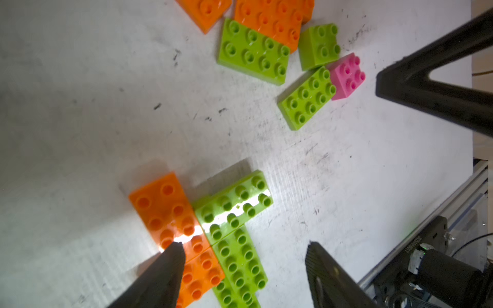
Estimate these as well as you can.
Input: Starting from the small pink brick at (348, 76), which way in the image do you go to reach the small green brick at (235, 251): up or down?
(A) up (B) down
Output: (B)
Input: Could you work out how the small green brick at (235, 251) must move to reach the lime-green studded plastic brick at (250, 53), in terms of the camera's left/right, up/down and forward/back?
(A) right by 13mm, up by 155mm and back by 8mm (B) right by 13mm, down by 155mm and back by 8mm
Output: (A)
Input: State which side of the image the small pink brick at (348, 76) should be moved toward to align with the gripper.
(A) left (B) right
Output: (A)
